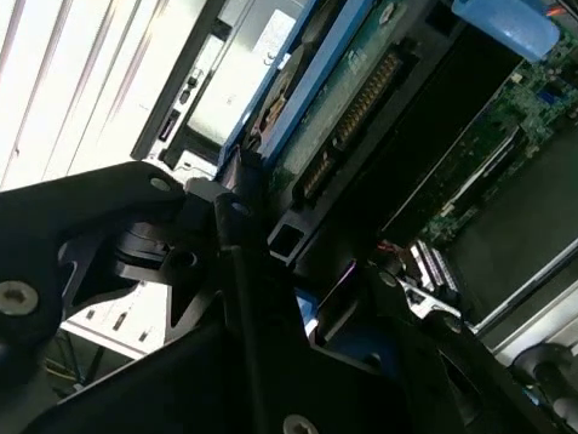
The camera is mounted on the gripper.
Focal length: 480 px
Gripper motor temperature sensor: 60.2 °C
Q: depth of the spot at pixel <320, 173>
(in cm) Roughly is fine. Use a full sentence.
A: The scene depth at the spot at pixel <320, 173> is 12 centimetres.
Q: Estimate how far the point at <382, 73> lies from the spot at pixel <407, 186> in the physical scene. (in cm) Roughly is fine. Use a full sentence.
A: Going straight from the spot at pixel <407, 186> to the point at <382, 73> covers 3 centimetres.
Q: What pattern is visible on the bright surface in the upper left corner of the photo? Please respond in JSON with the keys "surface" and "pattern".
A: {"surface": "bright white surface in the upper left corner", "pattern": "parallel diagonal lines"}
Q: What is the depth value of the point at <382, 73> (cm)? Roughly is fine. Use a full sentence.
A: As far as I can tell, the point at <382, 73> is 11 centimetres from the camera.
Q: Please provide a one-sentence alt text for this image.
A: A black robotic gripper is positioned in front of electronic equipment with green circuit boards, a row of metallic contacts and blue parts.
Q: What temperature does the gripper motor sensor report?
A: 60.2 °C
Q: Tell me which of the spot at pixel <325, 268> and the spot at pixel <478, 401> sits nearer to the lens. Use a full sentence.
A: Of the spot at pixel <325, 268> and the spot at pixel <478, 401>, the camera is closer to the spot at pixel <478, 401>.
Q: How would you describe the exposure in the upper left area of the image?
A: Very bright and overexposed.
